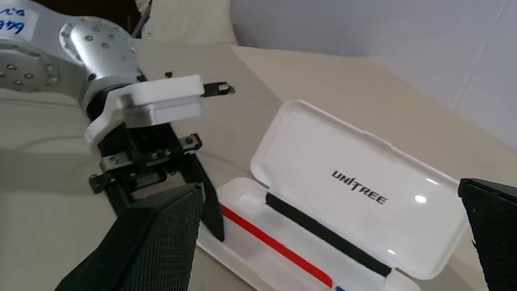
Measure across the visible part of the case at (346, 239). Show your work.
Physical size ≈ 18.6 cm
Edges: (236, 178), (418, 279)
Size in the image = √((418 - 236)² + (279 - 178)²) = 208 px
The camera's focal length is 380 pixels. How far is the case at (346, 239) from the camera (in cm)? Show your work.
Depth = focal length · physical size / size in the image = 380 · 18.6 / 208 = 34.0 cm
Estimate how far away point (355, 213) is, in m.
0.315
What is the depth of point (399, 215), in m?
0.301
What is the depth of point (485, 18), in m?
0.680
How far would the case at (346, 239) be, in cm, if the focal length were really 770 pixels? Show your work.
Depth = focal length · physical size / size in the image = 770 · 18.6 / 208 = 68.9 cm
